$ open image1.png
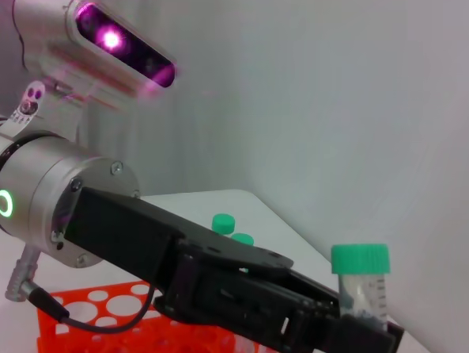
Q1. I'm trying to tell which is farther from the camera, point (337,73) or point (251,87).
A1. point (251,87)

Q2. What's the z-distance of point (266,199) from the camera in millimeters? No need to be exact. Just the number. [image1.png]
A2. 789

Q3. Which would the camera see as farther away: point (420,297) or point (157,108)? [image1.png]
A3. point (157,108)

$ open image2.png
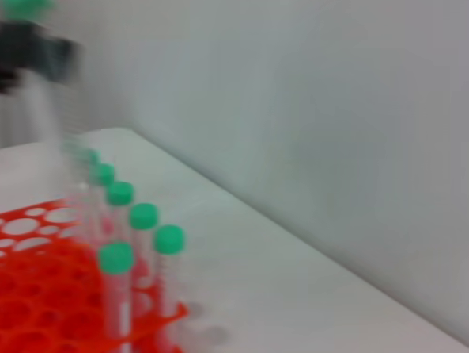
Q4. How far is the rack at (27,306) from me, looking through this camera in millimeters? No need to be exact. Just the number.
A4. 368

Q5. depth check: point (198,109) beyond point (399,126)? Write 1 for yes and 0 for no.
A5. 1

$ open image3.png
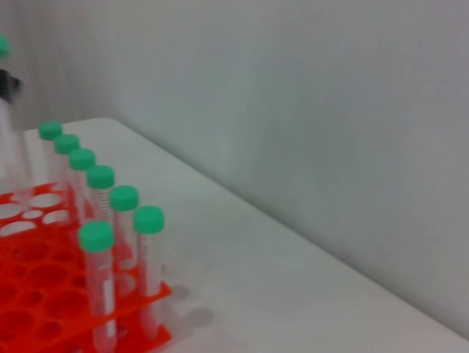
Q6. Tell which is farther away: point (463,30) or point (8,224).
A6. point (8,224)

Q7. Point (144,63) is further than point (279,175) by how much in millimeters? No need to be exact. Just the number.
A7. 157

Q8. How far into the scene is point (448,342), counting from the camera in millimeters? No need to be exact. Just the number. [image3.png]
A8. 422

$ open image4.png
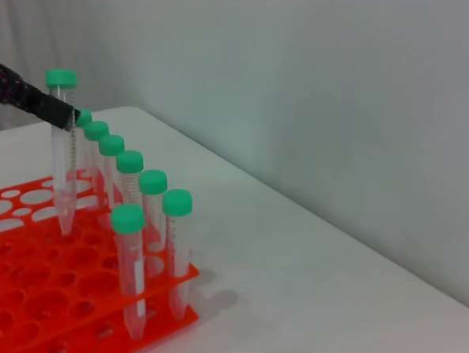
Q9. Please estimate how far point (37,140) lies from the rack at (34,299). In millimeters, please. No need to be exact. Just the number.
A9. 408

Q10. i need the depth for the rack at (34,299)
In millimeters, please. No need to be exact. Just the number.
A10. 355

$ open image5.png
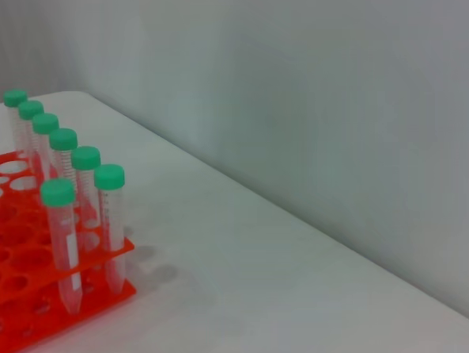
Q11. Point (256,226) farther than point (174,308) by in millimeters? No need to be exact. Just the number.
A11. 113

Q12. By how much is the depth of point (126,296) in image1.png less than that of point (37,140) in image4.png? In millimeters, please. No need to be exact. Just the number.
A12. 249

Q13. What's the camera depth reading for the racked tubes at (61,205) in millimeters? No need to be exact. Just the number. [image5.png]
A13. 333

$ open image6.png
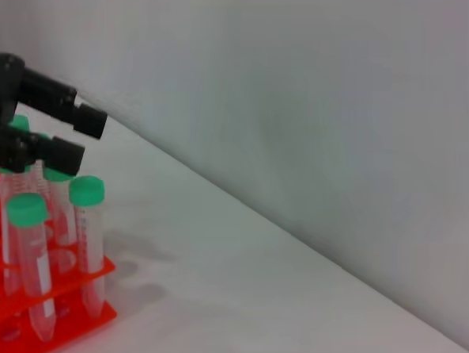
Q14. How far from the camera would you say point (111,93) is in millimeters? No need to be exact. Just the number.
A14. 705

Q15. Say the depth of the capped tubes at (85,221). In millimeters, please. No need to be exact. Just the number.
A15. 322

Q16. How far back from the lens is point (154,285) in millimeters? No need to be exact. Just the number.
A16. 422

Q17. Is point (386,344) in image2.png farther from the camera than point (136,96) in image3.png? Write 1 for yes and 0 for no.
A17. 0

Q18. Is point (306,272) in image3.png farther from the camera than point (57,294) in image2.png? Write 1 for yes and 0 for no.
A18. 1

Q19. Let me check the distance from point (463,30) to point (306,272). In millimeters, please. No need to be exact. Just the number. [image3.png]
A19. 268

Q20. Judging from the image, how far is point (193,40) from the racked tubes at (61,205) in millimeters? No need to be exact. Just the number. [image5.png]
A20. 325

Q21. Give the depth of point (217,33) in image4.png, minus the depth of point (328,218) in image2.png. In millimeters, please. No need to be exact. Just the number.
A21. 94

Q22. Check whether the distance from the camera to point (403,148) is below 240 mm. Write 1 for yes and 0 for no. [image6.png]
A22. 0

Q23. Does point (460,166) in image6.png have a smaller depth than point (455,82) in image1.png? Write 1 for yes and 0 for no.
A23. 1

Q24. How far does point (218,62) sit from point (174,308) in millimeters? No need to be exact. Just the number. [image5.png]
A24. 294

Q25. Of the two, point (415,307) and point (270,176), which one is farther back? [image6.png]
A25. point (270,176)

